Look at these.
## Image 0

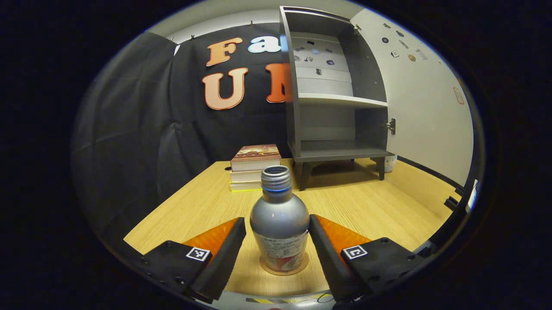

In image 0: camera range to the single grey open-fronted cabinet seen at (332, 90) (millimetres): 576
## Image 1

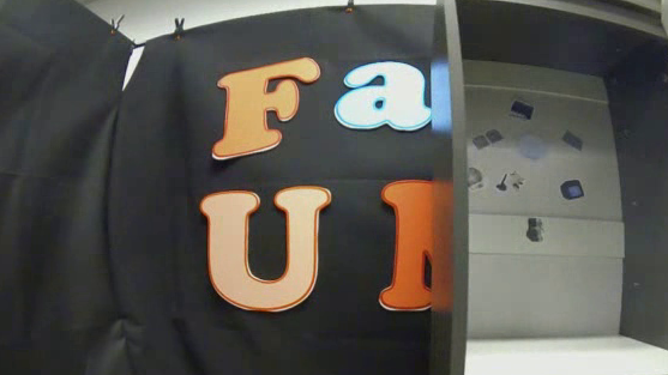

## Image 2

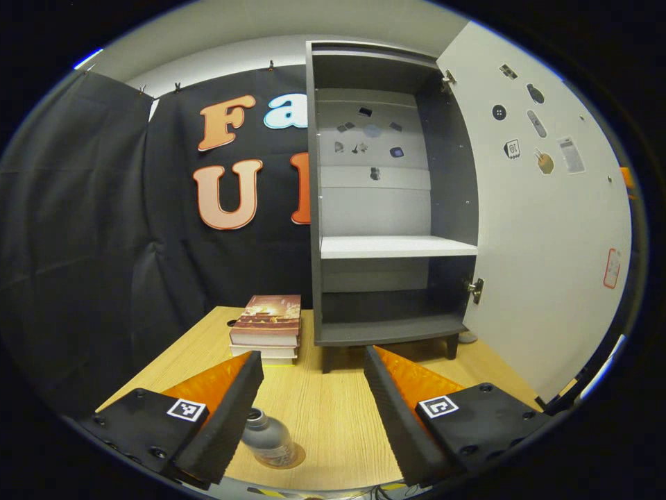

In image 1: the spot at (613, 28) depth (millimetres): 443
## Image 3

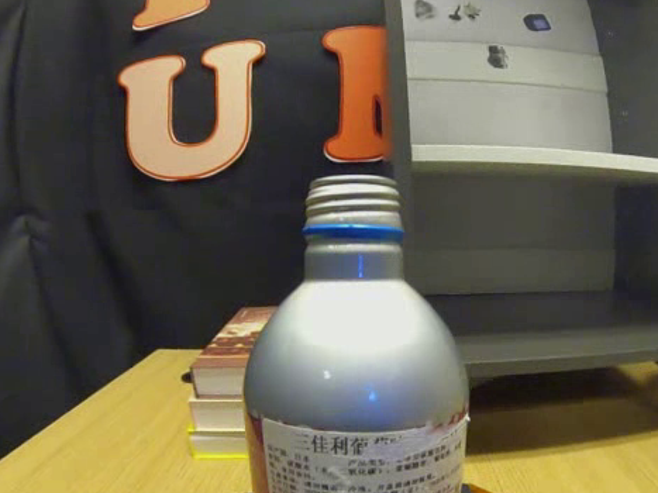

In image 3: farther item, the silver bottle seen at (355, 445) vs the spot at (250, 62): spot at (250, 62)
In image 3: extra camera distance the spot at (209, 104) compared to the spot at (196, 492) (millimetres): 439
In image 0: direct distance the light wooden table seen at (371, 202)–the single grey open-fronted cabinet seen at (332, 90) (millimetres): 591
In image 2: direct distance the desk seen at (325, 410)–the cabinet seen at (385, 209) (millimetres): 617
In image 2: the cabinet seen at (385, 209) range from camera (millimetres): 650
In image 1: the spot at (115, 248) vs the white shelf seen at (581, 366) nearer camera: white shelf seen at (581, 366)
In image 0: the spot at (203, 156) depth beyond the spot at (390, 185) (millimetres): 480
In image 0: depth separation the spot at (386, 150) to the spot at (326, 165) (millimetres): 273
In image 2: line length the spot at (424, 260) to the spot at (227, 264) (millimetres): 731
